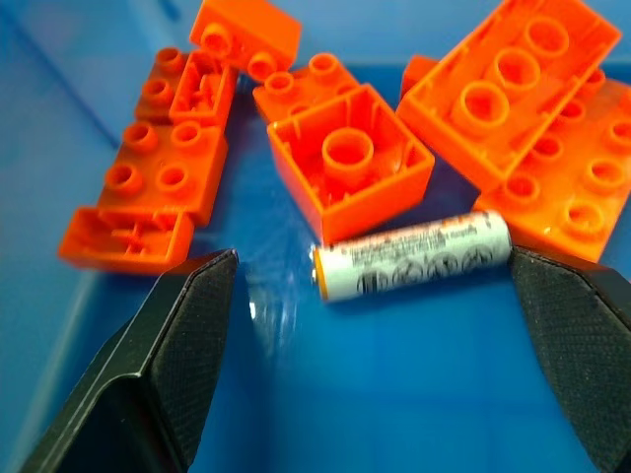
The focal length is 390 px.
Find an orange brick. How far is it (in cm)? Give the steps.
Pixel: (483, 107)
Edge pixels: (465, 38), (556, 116)
Size in pixels = √((556 - 465)² + (116 - 38)²) = 120 px
Actual size ≈ 2.9 cm
Depth = focal length · actual size / size in pixels = 390 · 2.9 / 120 = 9.4 cm
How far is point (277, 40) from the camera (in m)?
0.12
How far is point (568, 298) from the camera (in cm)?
7.6
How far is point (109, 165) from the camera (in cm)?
11.8
